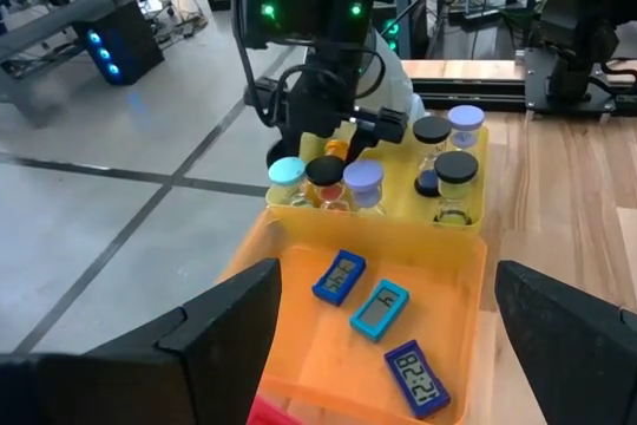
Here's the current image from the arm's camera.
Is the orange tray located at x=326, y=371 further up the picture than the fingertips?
No
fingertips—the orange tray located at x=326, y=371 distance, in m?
0.299 m
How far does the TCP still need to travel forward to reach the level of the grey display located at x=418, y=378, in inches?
7.0 in
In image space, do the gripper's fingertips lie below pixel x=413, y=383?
No
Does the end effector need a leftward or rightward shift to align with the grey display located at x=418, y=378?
Right
